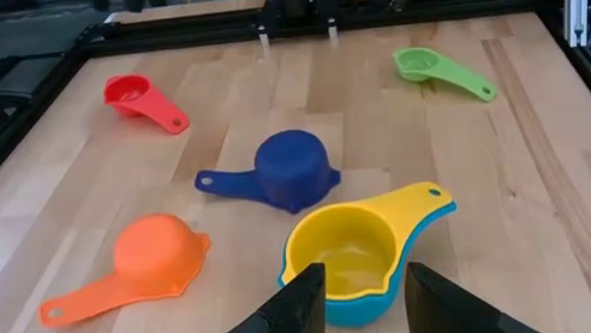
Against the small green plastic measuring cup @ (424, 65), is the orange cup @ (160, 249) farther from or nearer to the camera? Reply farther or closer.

closer

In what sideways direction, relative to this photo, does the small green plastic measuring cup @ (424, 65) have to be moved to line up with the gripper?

left

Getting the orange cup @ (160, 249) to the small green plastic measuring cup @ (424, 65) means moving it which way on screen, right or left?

right

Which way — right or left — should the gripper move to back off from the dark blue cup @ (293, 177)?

right

